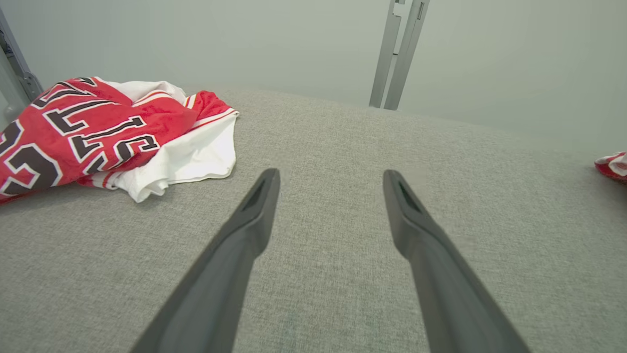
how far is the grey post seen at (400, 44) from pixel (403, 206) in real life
63.3 centimeters
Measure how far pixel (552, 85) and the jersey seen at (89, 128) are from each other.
88.9 centimeters
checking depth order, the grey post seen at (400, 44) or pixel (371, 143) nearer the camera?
pixel (371, 143)
